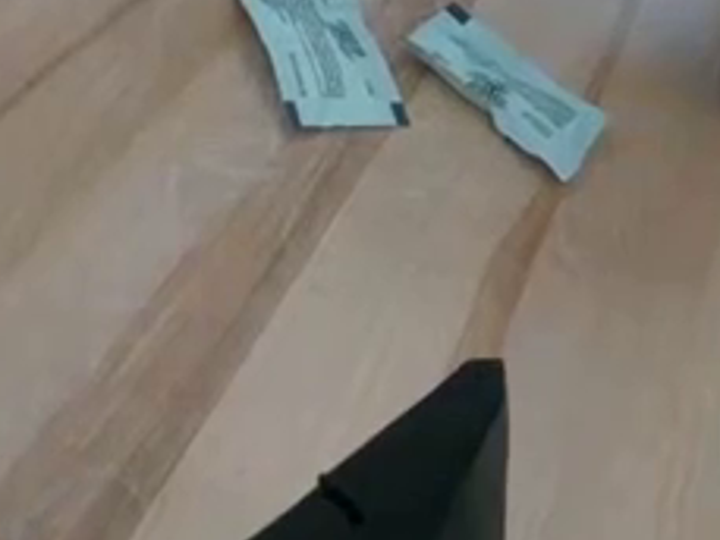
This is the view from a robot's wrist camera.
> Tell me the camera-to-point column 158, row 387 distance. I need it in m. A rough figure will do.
0.20
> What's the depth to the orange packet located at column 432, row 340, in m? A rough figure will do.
Orange packet not visible
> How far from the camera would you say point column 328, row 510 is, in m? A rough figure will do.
0.07
